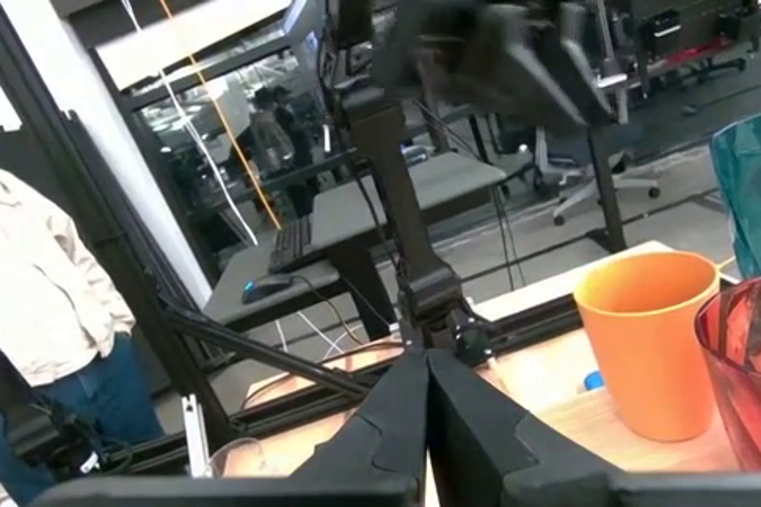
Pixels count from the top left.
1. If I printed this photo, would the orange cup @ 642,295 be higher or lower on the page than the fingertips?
higher
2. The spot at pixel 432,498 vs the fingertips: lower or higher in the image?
lower
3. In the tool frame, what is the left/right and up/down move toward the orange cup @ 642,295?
right 0.161 m, then down 0.070 m
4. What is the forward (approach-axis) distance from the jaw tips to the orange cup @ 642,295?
0.214 m
